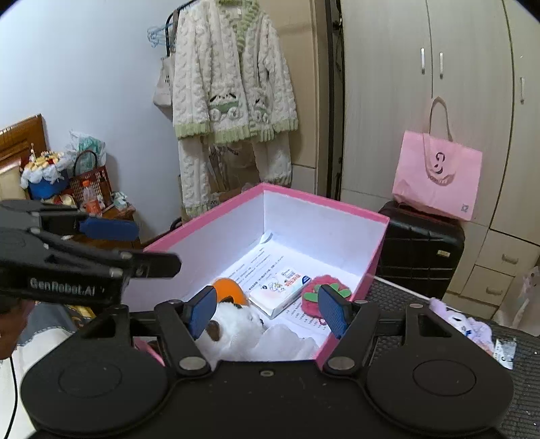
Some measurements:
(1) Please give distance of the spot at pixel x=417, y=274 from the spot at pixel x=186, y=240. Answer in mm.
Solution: approximately 825 mm
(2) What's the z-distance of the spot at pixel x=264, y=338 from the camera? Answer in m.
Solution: approximately 0.197 m
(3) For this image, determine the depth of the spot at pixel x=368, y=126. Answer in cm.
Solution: approximately 87.3 cm
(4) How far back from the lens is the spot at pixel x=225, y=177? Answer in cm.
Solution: approximately 150.7 cm
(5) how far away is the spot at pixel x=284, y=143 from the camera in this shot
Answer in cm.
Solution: approximately 119.3 cm
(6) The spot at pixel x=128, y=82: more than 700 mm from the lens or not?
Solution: yes
